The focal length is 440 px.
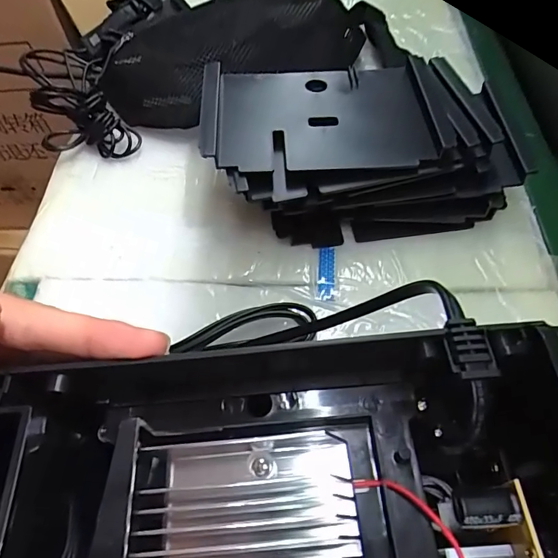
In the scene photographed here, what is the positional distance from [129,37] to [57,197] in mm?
177

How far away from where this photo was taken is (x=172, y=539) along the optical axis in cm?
14.0

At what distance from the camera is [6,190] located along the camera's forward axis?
740 mm

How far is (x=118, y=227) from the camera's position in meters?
0.38

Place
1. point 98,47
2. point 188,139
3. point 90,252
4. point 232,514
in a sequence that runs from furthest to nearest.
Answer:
point 98,47 > point 188,139 > point 90,252 > point 232,514

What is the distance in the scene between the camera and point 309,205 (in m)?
0.32

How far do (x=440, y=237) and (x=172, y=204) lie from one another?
230mm

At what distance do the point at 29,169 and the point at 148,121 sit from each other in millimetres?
375

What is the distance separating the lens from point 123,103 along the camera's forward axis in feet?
1.45

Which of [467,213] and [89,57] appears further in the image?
[89,57]

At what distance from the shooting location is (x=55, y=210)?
402 mm

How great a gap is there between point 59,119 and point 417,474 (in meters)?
0.65

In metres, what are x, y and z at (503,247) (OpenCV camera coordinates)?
(0.176, -0.025, 0.342)

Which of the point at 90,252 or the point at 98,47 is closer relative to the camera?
the point at 90,252

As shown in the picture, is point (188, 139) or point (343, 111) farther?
point (188, 139)

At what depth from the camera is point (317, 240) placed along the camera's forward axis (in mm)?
344

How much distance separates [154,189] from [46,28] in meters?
0.29

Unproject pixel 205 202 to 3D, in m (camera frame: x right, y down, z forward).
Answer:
(-0.066, -0.068, 0.389)

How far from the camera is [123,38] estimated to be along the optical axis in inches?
17.20

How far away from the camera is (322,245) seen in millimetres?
344

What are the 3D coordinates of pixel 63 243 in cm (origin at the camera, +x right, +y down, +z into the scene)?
(-18.9, -3.1, 38.3)

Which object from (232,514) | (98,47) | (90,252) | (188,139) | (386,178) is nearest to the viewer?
(232,514)

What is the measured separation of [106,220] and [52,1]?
309 mm
